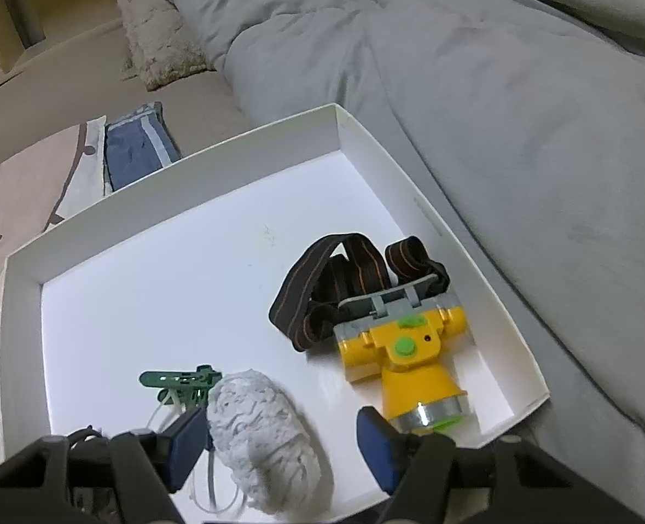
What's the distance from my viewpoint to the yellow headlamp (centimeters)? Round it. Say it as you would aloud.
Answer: Nineteen centimetres
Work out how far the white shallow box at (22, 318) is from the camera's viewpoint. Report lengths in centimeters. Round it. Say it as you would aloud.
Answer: Twenty-six centimetres
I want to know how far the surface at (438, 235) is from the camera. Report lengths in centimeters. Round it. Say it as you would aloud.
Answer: Twenty-five centimetres
